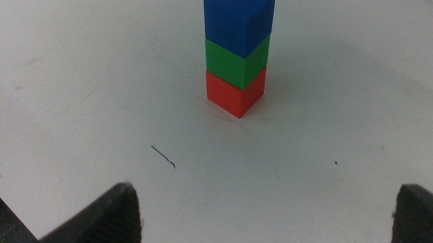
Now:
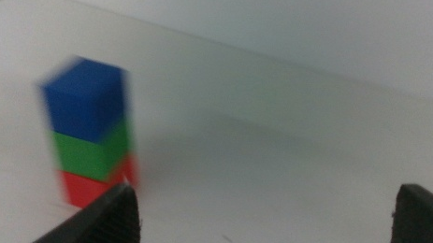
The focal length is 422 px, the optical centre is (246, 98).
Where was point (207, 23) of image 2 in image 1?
out of view
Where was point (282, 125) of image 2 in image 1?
[408, 68]
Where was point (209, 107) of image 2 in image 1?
[338, 35]
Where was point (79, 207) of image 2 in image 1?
[214, 103]
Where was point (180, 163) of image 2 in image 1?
[303, 84]
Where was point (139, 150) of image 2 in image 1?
[269, 64]
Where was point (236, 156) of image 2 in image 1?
[355, 88]
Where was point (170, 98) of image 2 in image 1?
[303, 19]
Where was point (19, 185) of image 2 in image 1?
[170, 74]
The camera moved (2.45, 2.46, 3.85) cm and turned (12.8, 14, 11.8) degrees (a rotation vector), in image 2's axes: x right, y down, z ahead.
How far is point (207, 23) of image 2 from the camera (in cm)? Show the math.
In image 1: out of view, so can't triangulate
Depth ≈ 72.3 cm
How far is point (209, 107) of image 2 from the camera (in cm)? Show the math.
In image 1: (338, 35)
Lens distortion: small
With the camera's turn undone = (338, 35) rotated by (-12.8, -14, -11.8) degrees = (229, 123)
Disparity in x = 229 - 209 = 20 px
Pixels from centre = 229 - 246 = -17 px
Depth = (focal length · move right - pixels from centre · move ahead) / disparity = (422 · 2.45 - (-17) · 3.85) / 20 = (1033.9 - (-65.45)) / 20 = 1099.35 / 20 = 55.0 cm
